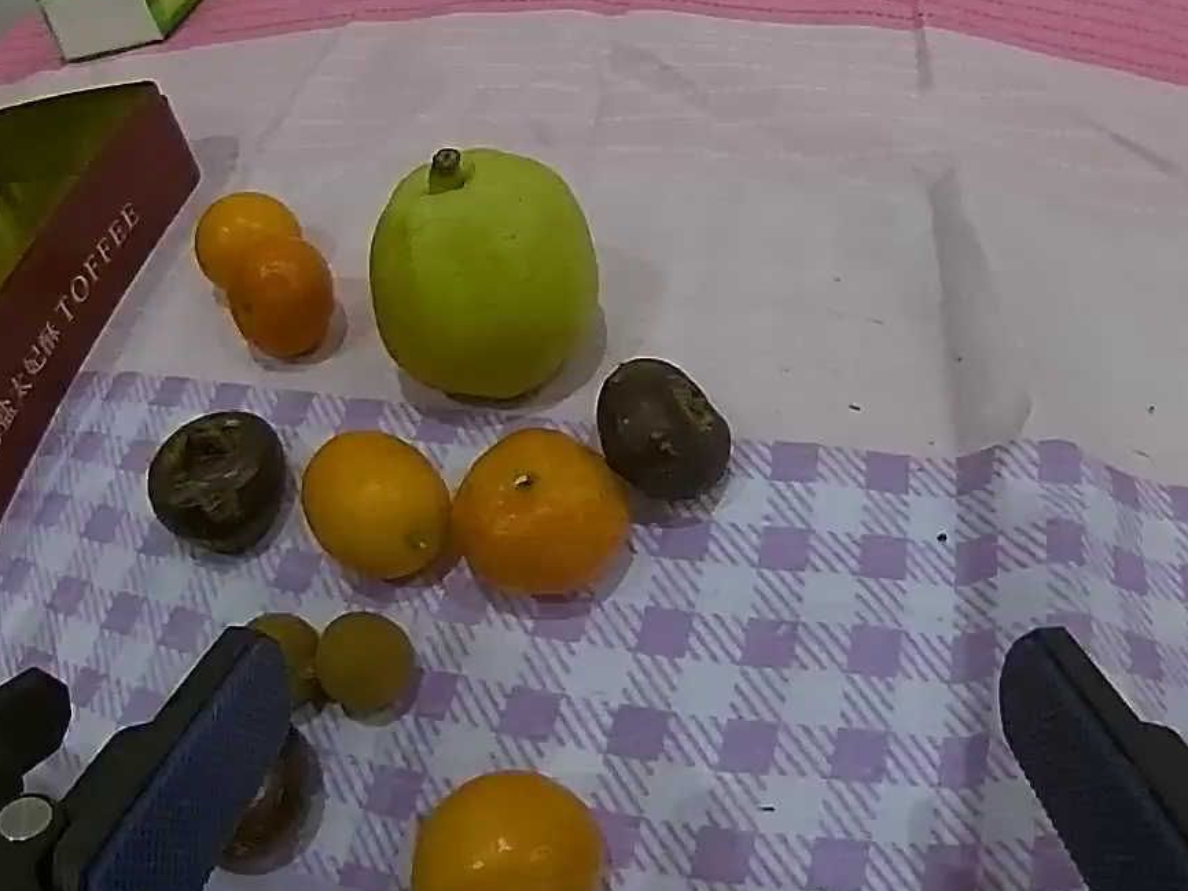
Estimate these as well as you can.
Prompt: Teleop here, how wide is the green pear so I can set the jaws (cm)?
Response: 6.0 cm.

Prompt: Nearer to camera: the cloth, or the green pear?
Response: The green pear.

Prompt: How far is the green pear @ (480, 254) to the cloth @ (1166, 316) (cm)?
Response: 21.8 cm.

